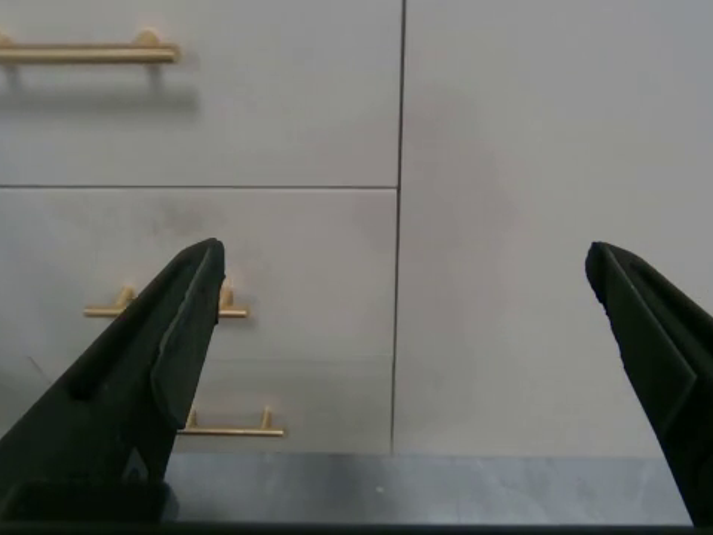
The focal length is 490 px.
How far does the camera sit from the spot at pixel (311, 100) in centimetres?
approximately 31.8 centimetres

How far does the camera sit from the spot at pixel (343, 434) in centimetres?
approximately 68.0 centimetres

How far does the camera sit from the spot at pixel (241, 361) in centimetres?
approximately 55.2 centimetres

